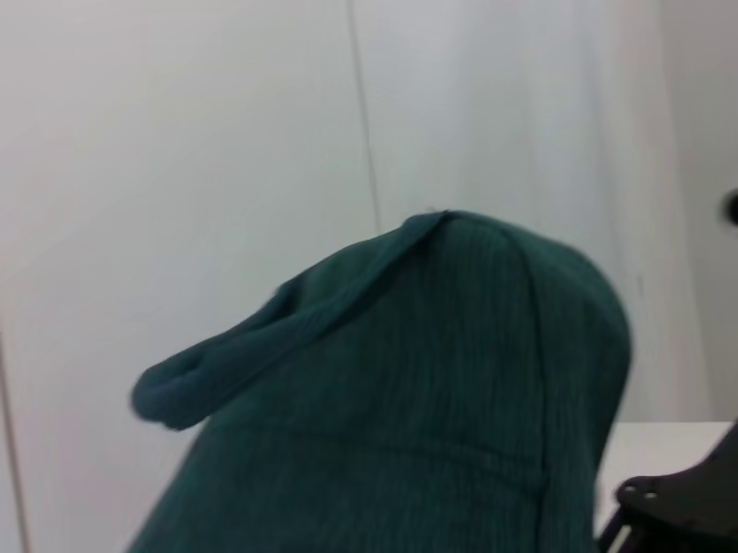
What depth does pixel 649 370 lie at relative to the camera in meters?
1.222

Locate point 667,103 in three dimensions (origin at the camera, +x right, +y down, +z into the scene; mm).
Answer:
(626, -363, 1454)

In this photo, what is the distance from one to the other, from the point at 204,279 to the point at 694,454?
1.488 ft

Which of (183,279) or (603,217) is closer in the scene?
(183,279)

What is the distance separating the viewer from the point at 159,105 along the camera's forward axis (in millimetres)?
505

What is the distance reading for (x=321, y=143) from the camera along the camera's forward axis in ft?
2.071

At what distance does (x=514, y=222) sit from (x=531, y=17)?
309 mm

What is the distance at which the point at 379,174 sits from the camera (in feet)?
2.273

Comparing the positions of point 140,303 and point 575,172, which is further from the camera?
point 575,172

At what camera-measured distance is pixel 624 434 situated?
28.90 inches

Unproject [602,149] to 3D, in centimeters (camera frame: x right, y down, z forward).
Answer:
(39.1, -21.3, 114.9)

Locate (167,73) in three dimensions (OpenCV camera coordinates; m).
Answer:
(-0.140, -0.150, 0.513)

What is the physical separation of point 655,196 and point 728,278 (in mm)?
265

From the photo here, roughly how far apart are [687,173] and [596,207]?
49.2 cm

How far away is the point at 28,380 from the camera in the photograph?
1.368ft

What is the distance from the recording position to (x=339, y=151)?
65.0 cm

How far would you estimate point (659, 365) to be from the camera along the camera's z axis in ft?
4.123

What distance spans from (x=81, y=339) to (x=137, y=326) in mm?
40

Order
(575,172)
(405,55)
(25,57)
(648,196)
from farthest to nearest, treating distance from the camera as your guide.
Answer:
(648,196) → (575,172) → (405,55) → (25,57)

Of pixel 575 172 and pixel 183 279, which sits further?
pixel 575 172

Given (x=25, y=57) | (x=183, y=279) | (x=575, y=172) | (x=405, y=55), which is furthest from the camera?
(x=575, y=172)

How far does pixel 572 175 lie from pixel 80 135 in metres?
0.770

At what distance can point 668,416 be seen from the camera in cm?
126.7
